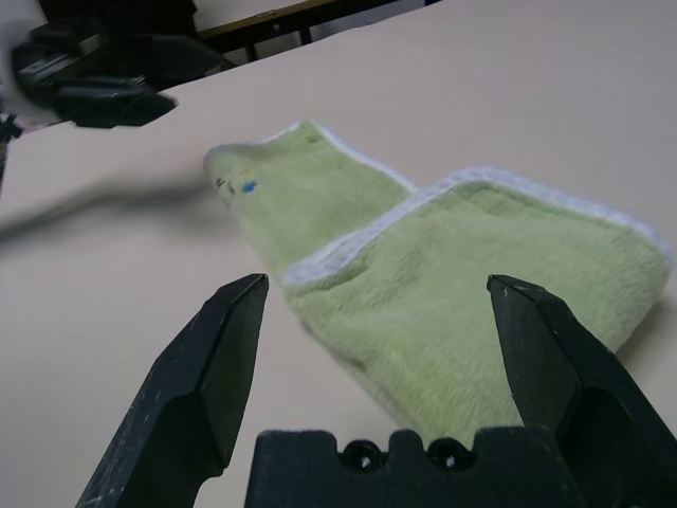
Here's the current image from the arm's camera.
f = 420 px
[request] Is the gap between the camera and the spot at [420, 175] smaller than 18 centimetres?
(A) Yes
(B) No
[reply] B
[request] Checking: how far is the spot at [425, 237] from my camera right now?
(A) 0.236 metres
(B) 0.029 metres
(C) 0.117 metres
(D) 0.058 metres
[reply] A
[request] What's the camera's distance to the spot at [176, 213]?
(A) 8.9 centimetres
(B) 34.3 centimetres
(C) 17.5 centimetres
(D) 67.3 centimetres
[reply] B
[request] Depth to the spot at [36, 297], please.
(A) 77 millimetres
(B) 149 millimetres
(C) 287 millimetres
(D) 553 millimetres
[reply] C
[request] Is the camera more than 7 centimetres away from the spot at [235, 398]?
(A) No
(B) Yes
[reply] B
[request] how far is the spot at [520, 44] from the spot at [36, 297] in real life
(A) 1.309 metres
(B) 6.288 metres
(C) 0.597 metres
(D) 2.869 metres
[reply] C
